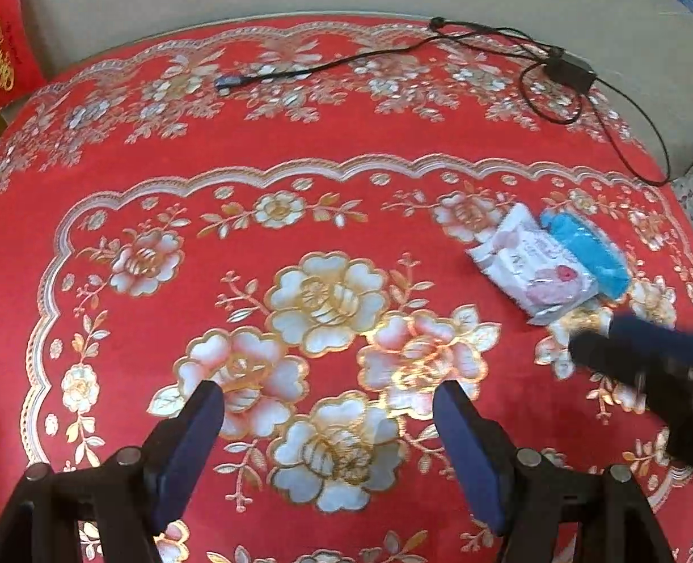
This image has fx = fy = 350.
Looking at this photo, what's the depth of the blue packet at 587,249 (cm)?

Depth: 17.7 cm.

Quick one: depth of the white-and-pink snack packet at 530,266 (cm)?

Depth: 17.3 cm.

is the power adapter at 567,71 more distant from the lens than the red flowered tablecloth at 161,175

Yes

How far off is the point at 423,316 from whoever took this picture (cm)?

It's roughly 17.6 cm from the lens.

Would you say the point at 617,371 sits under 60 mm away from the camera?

No

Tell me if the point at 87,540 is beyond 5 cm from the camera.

Yes

